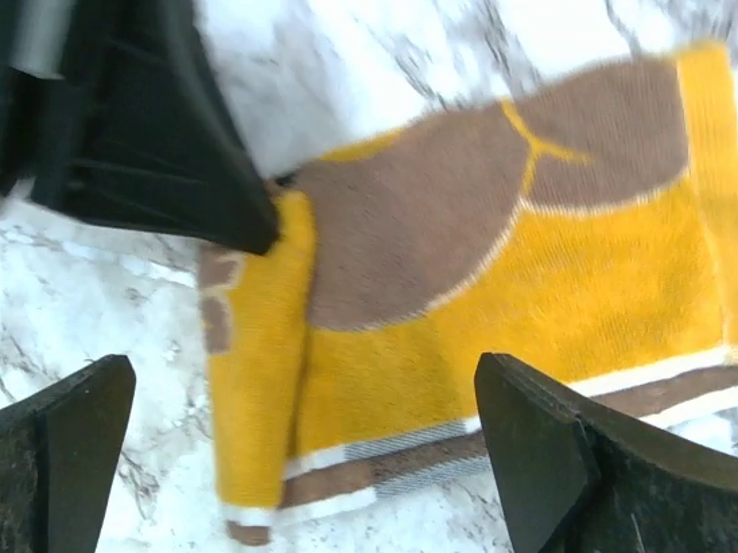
### Tell me how far it is between the spot at pixel (54, 330) and the spot at pixel (403, 283). I need it in mm. Roughly is fine. Answer in a sentence.
The spot at pixel (54, 330) and the spot at pixel (403, 283) are 152 mm apart.

### Tell me how far it is between the spot at pixel (722, 213) and the spot at pixel (310, 214). I need it in mm. Roughly is fine. Answer in a sentence.
The spot at pixel (722, 213) and the spot at pixel (310, 214) are 146 mm apart.

### Tell me how far it is between the spot at pixel (125, 234) and the spot at pixel (86, 148). I need it in mm. Roughly is fine. Answer in a sentence.
The spot at pixel (125, 234) and the spot at pixel (86, 148) are 74 mm apart.

### Depth reading at the spot at pixel (722, 213)? I need it in mm. Roughly is fine. Answer in a sentence.
The z-distance from the camera to the spot at pixel (722, 213) is 210 mm.

### Would you say the spot at pixel (86, 148) is behind the spot at pixel (656, 209), depth-wise, from the camera's view?
no

### What's the z-distance of the spot at pixel (125, 234) from the camera? I need it in mm. Roughly is fine. Answer in a sentence.
Seen from the camera, the spot at pixel (125, 234) lies at a depth of 245 mm.

### If I'm looking through this camera, how far away is the spot at pixel (54, 330)? I need it in mm. Roughly is fine. Answer in a sentence.
The distance from the camera to the spot at pixel (54, 330) is 243 mm.

### Give me the depth of the spot at pixel (403, 283). I need it in mm. Roughly is fine. Answer in a sentence.
Looking through the camera, the spot at pixel (403, 283) is about 221 mm away.

